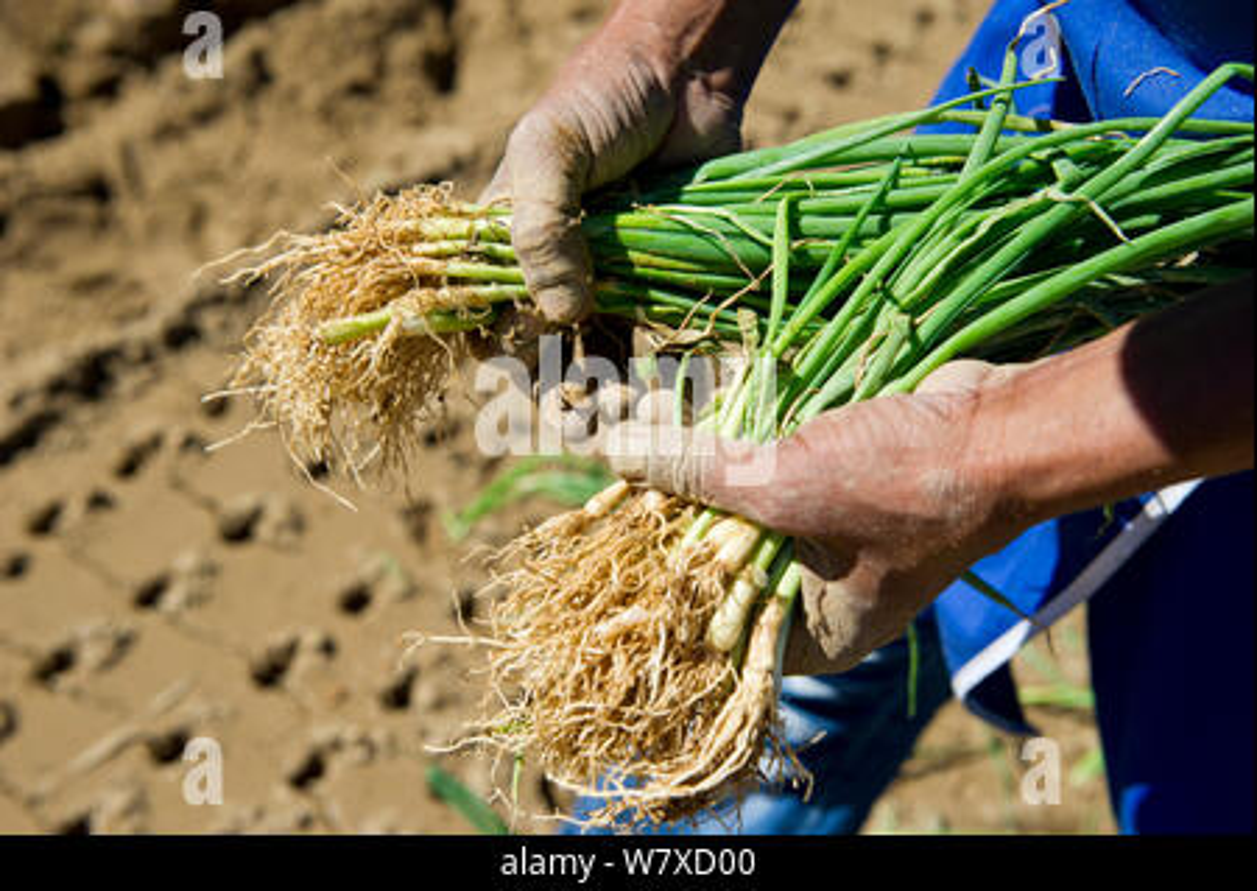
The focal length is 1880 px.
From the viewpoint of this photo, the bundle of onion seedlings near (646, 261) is 68.5 centimeters away.
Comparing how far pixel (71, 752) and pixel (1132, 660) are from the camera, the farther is pixel (71, 752).
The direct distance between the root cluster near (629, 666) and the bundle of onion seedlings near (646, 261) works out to 15.0 centimeters.
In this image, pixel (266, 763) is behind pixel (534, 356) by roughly 28.1 centimeters.
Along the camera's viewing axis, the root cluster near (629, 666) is 63.9 centimeters out.
